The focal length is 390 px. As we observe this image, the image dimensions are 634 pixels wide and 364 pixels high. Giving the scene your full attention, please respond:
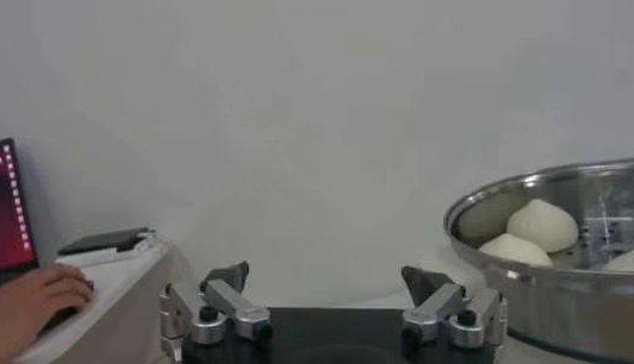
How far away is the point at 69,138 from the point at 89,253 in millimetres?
221

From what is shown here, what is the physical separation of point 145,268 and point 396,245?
430 millimetres

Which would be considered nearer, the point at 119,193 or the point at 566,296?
the point at 566,296

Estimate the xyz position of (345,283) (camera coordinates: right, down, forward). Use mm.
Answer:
(52, 189, 733)

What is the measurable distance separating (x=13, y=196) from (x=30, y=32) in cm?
30.3

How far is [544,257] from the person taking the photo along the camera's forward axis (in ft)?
1.317

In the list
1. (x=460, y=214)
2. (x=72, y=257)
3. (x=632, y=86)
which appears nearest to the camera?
(x=460, y=214)

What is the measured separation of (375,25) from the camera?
2.113 ft

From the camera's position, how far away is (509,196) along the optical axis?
50.7 centimetres

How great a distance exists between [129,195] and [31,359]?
1.196ft

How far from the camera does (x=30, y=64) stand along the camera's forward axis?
70.0cm

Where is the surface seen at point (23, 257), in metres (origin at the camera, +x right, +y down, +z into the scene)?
(-0.550, 0.142, 0.722)

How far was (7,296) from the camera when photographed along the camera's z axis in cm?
43.5

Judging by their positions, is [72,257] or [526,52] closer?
[526,52]

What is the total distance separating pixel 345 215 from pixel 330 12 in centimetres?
35.0

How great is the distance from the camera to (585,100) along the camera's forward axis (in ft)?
2.090

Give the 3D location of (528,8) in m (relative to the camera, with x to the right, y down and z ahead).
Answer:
(0.335, -0.274, 0.616)

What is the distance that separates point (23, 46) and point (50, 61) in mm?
56

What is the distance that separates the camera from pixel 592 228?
1.590 feet

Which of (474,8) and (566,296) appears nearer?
(566,296)

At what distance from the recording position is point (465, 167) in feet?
2.234

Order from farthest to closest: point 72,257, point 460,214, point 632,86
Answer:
point 72,257 > point 632,86 > point 460,214

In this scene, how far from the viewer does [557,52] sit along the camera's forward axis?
0.625m
